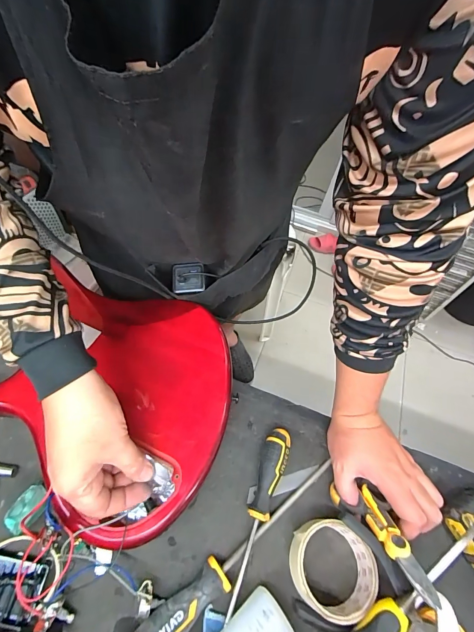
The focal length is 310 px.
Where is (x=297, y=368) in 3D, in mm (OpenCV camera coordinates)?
(254, 220, 1349)

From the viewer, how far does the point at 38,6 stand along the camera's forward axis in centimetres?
14.9

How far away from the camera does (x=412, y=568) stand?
1.087 feet

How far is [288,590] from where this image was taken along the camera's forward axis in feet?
1.198

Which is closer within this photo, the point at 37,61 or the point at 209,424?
the point at 37,61

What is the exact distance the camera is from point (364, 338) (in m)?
0.364

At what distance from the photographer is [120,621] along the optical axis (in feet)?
1.091

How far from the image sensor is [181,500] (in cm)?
34.5

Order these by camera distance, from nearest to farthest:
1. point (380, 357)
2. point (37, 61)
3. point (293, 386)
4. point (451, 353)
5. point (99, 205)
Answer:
point (37, 61), point (99, 205), point (380, 357), point (293, 386), point (451, 353)

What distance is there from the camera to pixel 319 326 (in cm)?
137.8

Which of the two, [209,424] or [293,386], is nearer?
[209,424]

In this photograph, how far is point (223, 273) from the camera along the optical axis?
460 millimetres

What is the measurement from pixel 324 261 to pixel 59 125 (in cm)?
158.2

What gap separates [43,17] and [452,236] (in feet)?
1.051

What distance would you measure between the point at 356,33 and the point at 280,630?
19.24 inches

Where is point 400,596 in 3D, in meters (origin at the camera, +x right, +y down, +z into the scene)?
(0.166, 0.286, 0.334)

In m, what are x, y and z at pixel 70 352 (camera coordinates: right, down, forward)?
(-0.152, 0.033, 0.282)

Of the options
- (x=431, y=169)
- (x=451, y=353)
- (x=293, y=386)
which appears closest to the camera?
(x=431, y=169)

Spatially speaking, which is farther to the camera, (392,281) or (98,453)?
(392,281)

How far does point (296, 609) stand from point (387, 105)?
1.600ft

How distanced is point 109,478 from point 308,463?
25.4cm

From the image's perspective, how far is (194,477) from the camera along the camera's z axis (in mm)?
357

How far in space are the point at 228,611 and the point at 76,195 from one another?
0.453 m
